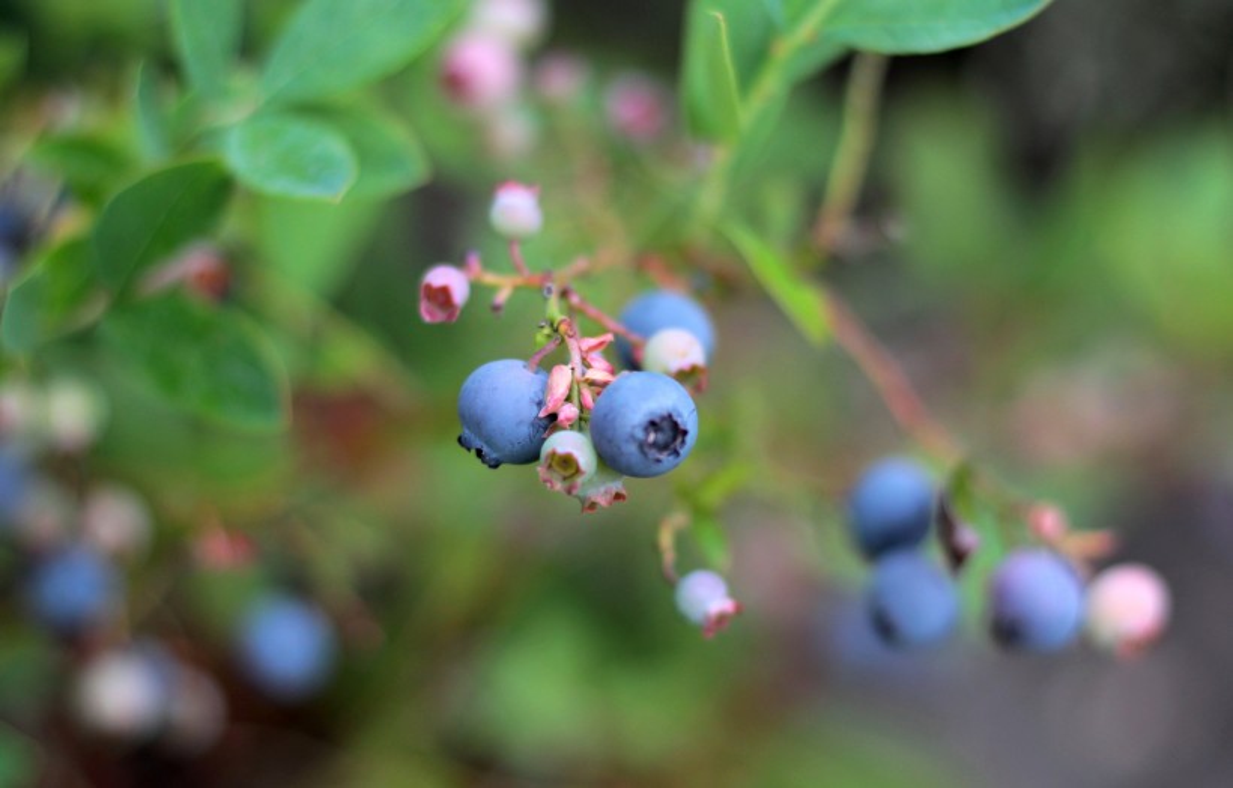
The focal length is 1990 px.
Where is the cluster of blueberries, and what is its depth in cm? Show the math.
Position in the image: (1014, 584)
Edge pixels: (851, 533), (1158, 632)
Size in pixels = sqrt((1158 - 851)**2 + (632 - 533)**2) = 323 px
Real size ~ 4.1 cm
Distance = focal length * real size / size in pixels = 1990 * 4.1 / 323 = 25.3 cm
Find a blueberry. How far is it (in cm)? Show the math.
Position in the image: (504, 412)
Edge pixels: (502, 462), (507, 358)
Size in pixels = sqrt((507 - 502)**2 + (462 - 358)**2) = 104 px
Real size ~ 1.1 cm
Distance = focal length * real size / size in pixels = 1990 * 1.1 / 104 = 21.0 cm
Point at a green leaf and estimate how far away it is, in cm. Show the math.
Position in the image: (200, 360)
Edge pixels: (112, 312), (286, 408)
Size in pixels = sqrt((286 - 112)**2 + (408 - 312)**2) = 199 px
Real size ~ 2.5 cm
Distance = focal length * real size / size in pixels = 1990 * 2.5 / 199 = 25.0 cm
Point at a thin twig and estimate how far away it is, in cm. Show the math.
Position in the image: (889, 381)
Edge pixels: (823, 290), (952, 462)
Size in pixels = sqrt((952 - 823)**2 + (462 - 290)**2) = 215 px
Real size ~ 3.0 cm
Distance = focal length * real size / size in pixels = 1990 * 3.0 / 215 = 27.8 cm
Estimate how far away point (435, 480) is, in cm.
35.9
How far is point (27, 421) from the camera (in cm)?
28.2
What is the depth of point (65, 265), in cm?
25.0
